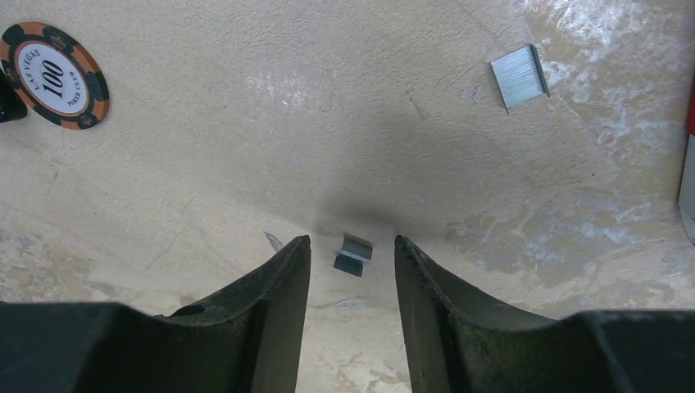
> I want to know how far the surface at (128, 110) is from the camera. Spell it out.
one hundred forty millimetres
> I want to know how far the surface at (289, 336) is from the camera. Spell it out.
one hundred five millimetres
> I want to know how far the surface at (286, 328) is from the camera. Spell it out.
one hundred millimetres
> I want to know how far the surface at (191, 207) is from the camera. Spell it out.
one hundred sixty-three millimetres
> I want to know how far the surface at (346, 241) is from the camera. Spell it out.
one hundred fifty-nine millimetres
